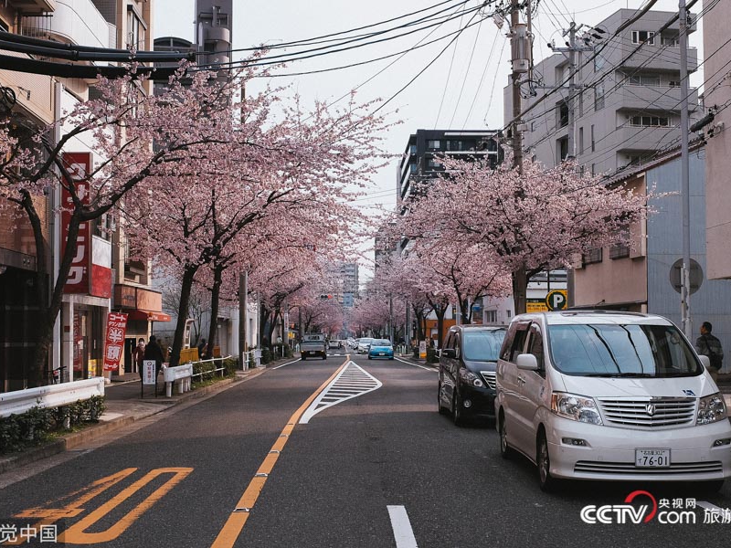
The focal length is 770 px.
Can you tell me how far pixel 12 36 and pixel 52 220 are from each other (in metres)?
6.65

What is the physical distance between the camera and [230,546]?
18.7 feet

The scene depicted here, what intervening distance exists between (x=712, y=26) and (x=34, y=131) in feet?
52.5

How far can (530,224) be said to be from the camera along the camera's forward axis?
81.8 ft

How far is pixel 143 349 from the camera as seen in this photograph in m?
29.6

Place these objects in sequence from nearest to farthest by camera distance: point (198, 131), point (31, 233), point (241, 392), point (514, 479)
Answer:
point (514, 479) → point (198, 131) → point (31, 233) → point (241, 392)

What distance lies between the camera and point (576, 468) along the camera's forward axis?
23.9 ft

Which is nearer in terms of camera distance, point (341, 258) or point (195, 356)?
point (195, 356)

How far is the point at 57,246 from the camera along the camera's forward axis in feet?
56.1

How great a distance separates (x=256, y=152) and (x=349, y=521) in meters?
9.82

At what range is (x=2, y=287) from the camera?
2065 centimetres

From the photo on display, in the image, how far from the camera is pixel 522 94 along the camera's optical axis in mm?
26985

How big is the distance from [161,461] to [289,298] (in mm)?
50400

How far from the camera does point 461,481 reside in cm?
845

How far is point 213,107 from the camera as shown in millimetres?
18595

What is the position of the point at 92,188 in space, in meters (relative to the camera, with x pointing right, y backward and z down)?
(-6.10, -17.06, -1.91)

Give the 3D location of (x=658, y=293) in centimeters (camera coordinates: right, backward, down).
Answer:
(1048, -2746, 70)

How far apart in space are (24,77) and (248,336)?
156ft

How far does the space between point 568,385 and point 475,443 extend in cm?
428

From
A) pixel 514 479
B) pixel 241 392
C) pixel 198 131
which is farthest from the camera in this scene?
pixel 241 392

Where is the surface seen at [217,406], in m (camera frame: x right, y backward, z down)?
(-3.63, -18.66, 3.25)

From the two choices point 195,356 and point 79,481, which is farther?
point 195,356

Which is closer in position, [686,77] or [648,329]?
[648,329]
